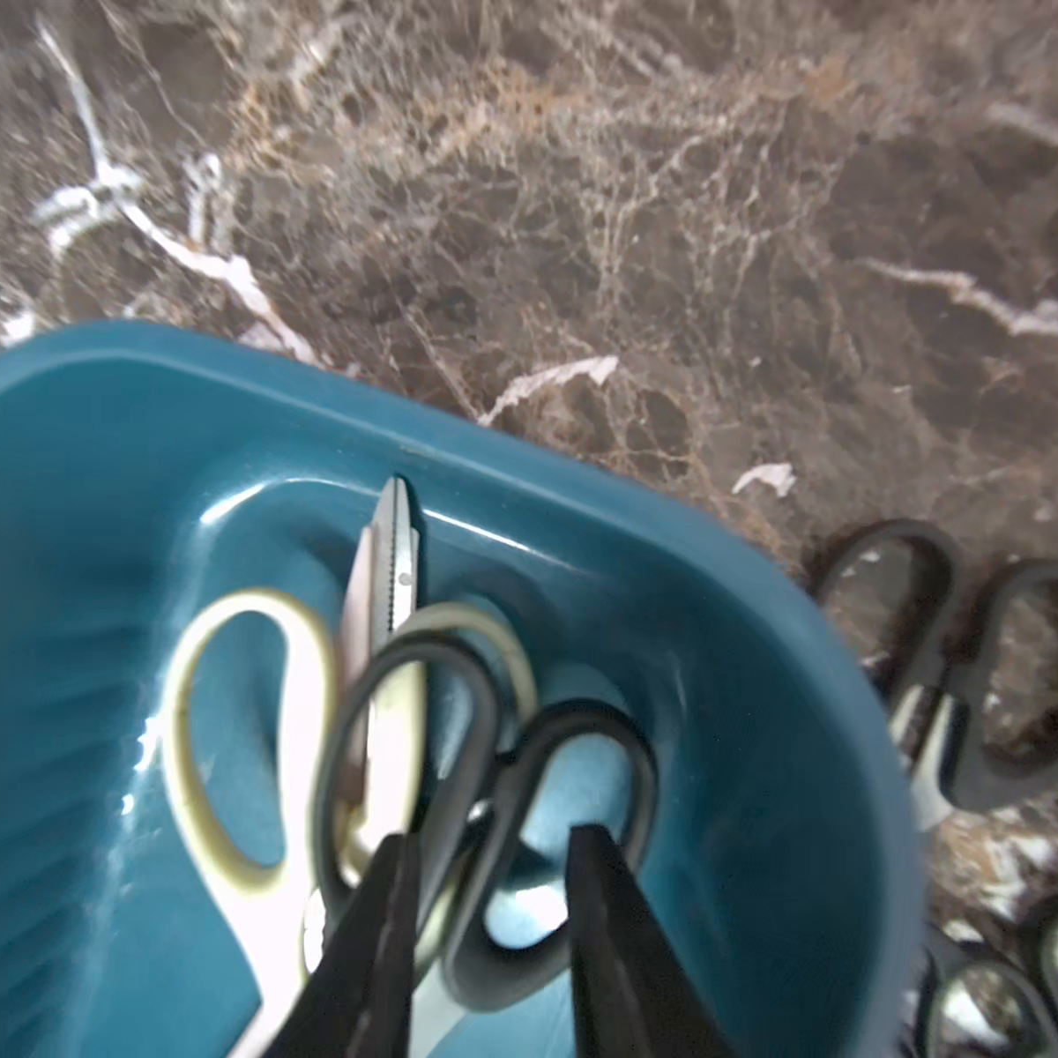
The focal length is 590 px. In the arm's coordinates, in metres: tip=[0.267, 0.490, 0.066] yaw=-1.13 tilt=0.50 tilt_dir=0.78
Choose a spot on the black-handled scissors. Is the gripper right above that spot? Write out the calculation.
Black-handled scissors: pixel (488, 769)
Where the gripper would land: (506, 800)
Offset right in the picture ≈ -0.004 m
Offset up in the picture ≈ 0.006 m
Picture right, in the arm's axes = (cos(yaw), sin(yaw)) = (cos(-1.13), sin(-1.13)) = (0.427, -0.904)
Picture up, in the arm's axes = (-sin(yaw), cos(yaw)) = (0.904, 0.427)
Move = offset right · picture right + offset up · picture up = -0.004 · (0.427, -0.904) + 0.006 · (0.904, 0.427) = (0.004, 0.006) m
New position = tip + move = (0.267, 0.490) + (0.004, 0.006) = (0.271, 0.496) m
Length of the move = √(0.004² + 0.006²) = 0.007 m
Lined up (within 0.02 m)? 0.007 < 0.02, so yes
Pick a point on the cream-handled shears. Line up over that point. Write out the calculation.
Cream-handled shears: pixel (306, 714)
Where the gripper would land: (506, 800)
Offset right in the picture ≈ -0.046 m
Offset up in the picture ≈ 0.013 m
Picture right, in the arm's axes = (cos(yaw), sin(yaw)) = (cos(-1.13), sin(-1.13)) = (0.427, -0.904)
Picture up, in the arm's axes = (-sin(yaw), cos(yaw)) = (0.904, 0.427)
Move = offset right · picture right + offset up · picture up = -0.046 · (0.427, -0.904) + 0.013 · (0.904, 0.427) = (-0.008, 0.047) m
New position = tip + move = (0.267, 0.490) + (-0.008, 0.047) = (0.259, 0.537) m
Length of the move = √((-0.008)² + 0.047²) = 0.048 m
Lined up before the move (within 0.02 m)? 0.048 ≥ 0.02, so no
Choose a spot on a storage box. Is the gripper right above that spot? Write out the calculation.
Storage box: pixel (7, 642)
Where the gripper would land: (506, 800)
Offset right in the picture ≈ -0.100 m
Offset up in the picture ≈ 0.029 m
Picture right, in the arm's axes = (cos(yaw), sin(yaw)) = (cos(-1.13), sin(-1.13)) = (0.427, -0.904)
Picture up, in the arm's axes = (-sin(yaw), cos(yaw)) = (0.904, 0.427)
Move = offset right · picture right + offset up · picture up = -0.100 · (0.427, -0.904) + 0.029 · (0.904, 0.427) = (-0.016, 0.103) m
New position = tip + move = (0.267, 0.490) + (-0.016, 0.103) = (0.251, 0.593) m
Length of the move = √((-0.016)² + 0.103²) = 0.104 m
Lined up (within 0.02 m)? 0.104 ≥ 0.02, so no
